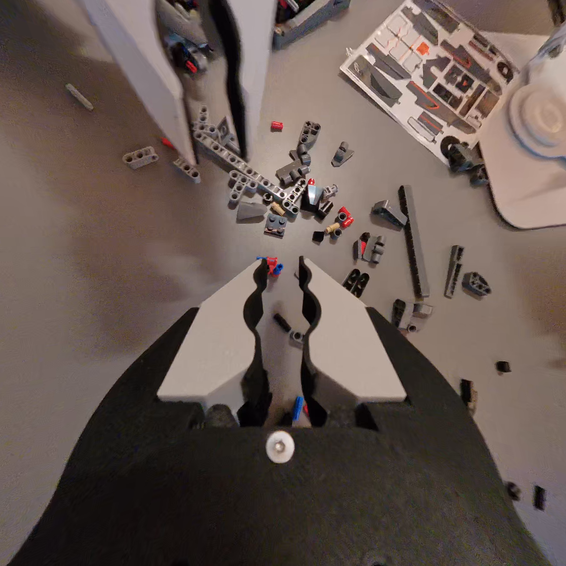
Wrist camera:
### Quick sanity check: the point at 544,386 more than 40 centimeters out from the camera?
No.

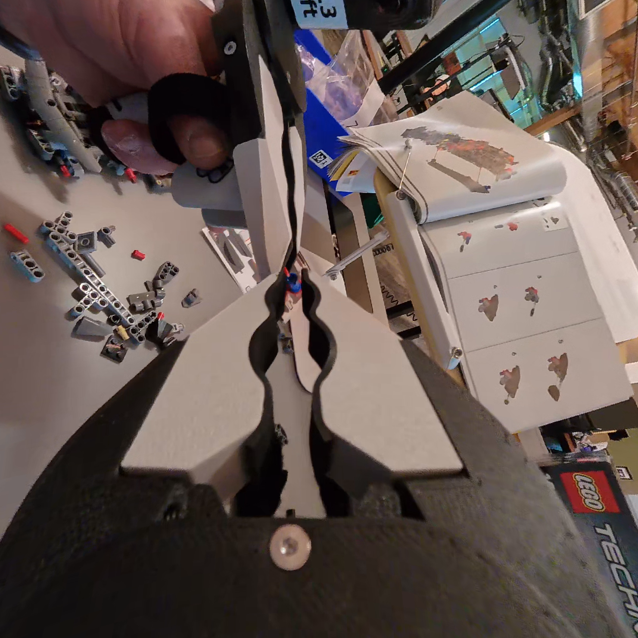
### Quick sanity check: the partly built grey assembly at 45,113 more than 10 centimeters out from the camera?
Yes.

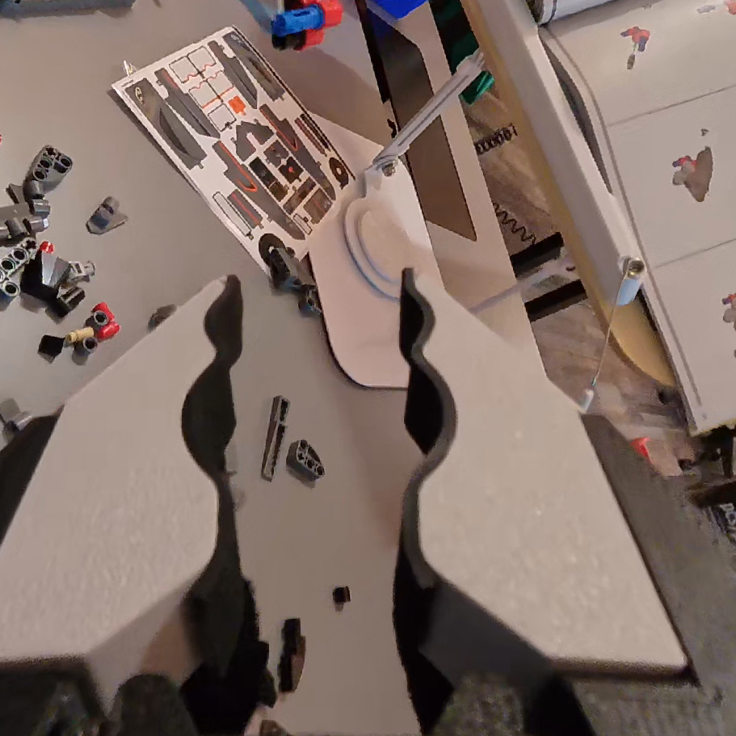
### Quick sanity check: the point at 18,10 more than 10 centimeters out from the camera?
Yes.

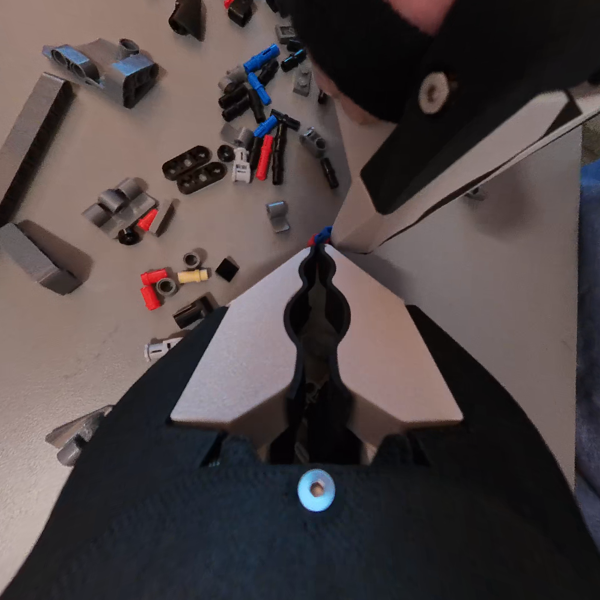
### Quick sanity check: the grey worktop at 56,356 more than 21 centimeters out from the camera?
No.

